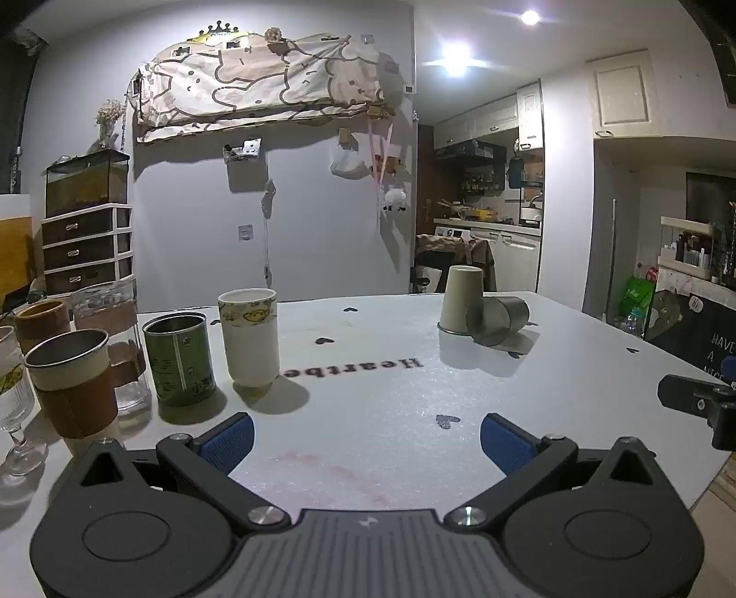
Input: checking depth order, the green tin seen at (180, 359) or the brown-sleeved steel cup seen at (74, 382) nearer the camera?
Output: brown-sleeved steel cup
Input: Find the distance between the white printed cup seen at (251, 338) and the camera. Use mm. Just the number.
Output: 334
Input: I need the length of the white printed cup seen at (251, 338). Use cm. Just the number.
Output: 11
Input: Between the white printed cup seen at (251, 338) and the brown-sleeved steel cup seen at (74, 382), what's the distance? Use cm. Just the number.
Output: 18
